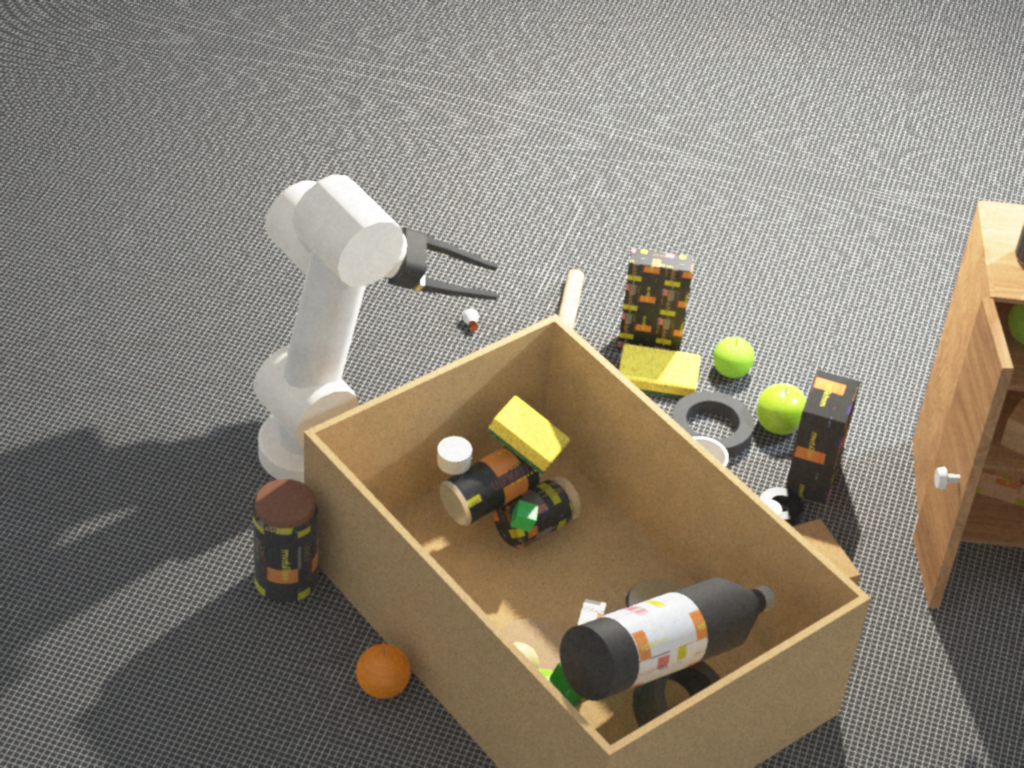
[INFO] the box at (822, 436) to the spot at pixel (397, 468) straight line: 0.57 metres.
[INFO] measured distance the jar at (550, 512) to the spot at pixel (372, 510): 0.32 metres.
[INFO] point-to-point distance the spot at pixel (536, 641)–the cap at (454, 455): 0.26 metres.
